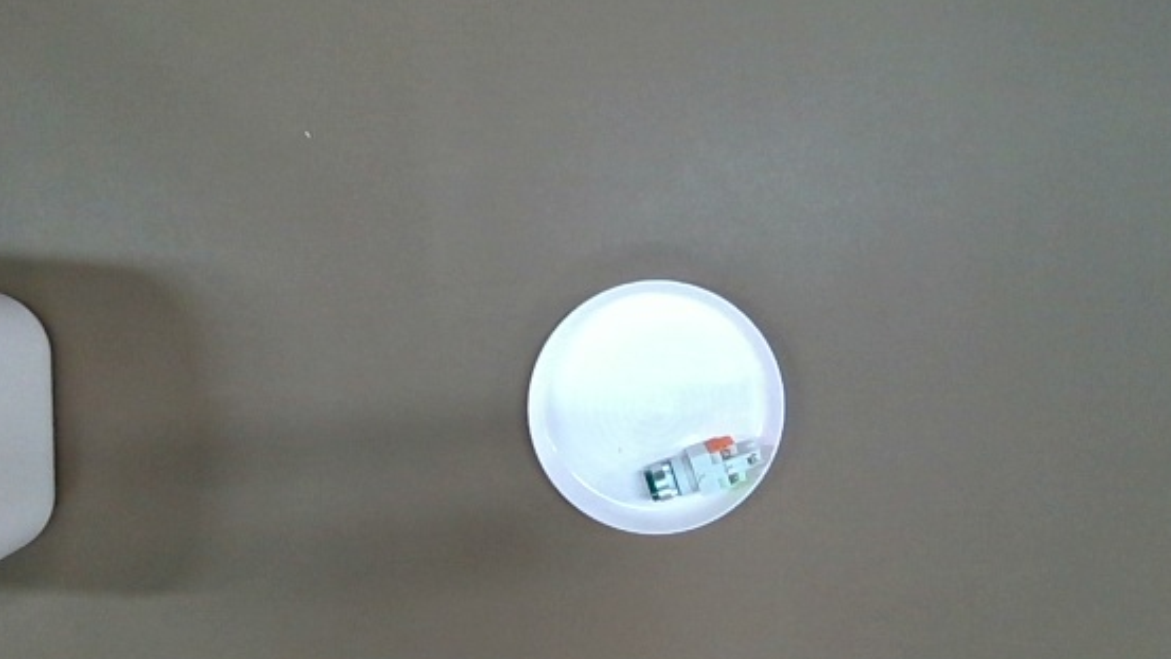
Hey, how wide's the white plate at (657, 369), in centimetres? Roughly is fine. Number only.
18
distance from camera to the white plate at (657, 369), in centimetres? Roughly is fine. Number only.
60
